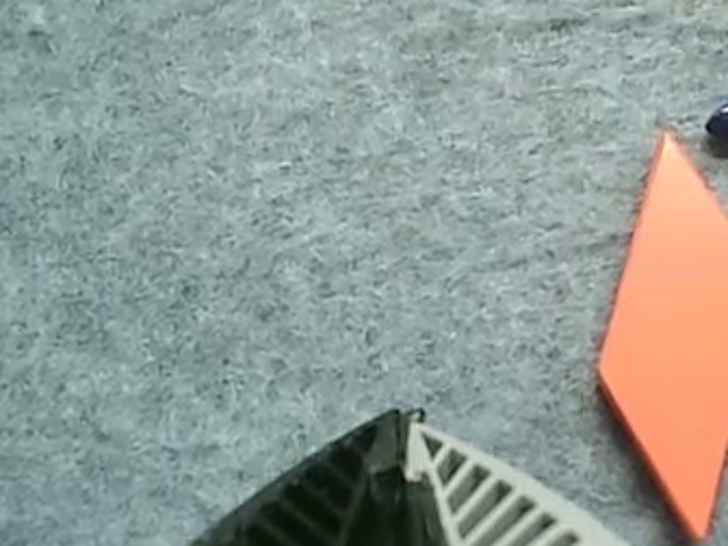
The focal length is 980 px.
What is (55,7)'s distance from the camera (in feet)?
0.73

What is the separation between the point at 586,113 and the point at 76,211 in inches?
4.17

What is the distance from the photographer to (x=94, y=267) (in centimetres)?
20.4

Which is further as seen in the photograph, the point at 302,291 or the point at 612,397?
the point at 302,291

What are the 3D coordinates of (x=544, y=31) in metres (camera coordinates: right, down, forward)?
(0.037, -0.050, 0.200)

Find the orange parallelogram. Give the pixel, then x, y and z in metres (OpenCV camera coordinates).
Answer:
(681, 332), at (0.057, 0.011, 0.170)

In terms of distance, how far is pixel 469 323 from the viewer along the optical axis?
0.19 metres

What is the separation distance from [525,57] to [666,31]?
29 mm

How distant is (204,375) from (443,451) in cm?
8.4

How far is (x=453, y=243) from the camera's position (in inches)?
7.56

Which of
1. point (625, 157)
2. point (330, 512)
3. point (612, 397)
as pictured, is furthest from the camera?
point (625, 157)

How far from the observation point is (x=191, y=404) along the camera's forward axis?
0.634 feet

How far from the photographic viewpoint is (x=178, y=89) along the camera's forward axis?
0.21 m

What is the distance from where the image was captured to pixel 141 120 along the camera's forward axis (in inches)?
8.31

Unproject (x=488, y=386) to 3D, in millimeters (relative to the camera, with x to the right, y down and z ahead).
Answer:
(24, 22, 184)

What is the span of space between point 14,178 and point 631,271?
0.420 ft

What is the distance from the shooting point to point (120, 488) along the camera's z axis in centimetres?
19.1

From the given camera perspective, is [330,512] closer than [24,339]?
Yes
